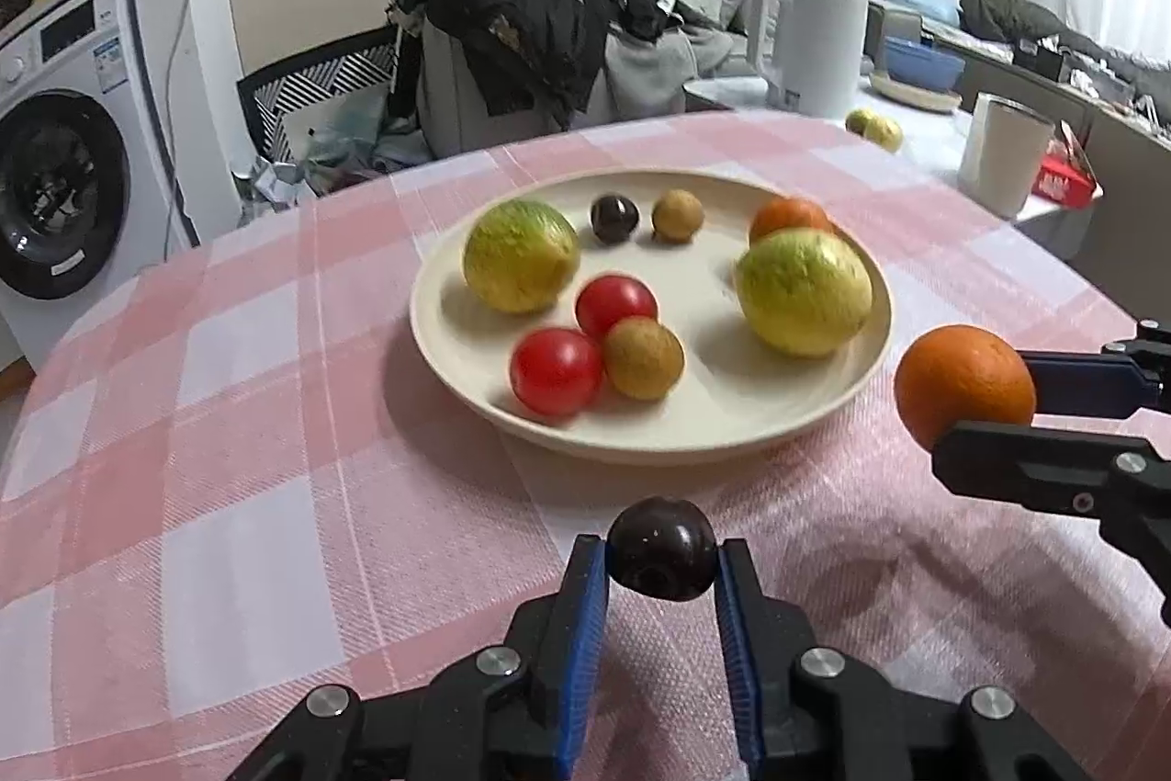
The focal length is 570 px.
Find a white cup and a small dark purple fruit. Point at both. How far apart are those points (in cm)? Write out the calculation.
White cup: pixel (1007, 153), depth ~ 51.6 cm
Small dark purple fruit: pixel (660, 548), depth ~ 12.4 cm
Gap in the image plane ~ 51.5 cm
Depth gap = 51.6 - 12.4 = 39.2 cm
Straight-line distance = sqrt(gap in the image plane**2 + depth gap**2) = sqrt(51.5**2 + 39.2**2) = 64.7 cm
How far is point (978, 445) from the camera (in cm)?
12.0
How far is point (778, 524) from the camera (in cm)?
17.9
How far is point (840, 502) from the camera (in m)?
0.18
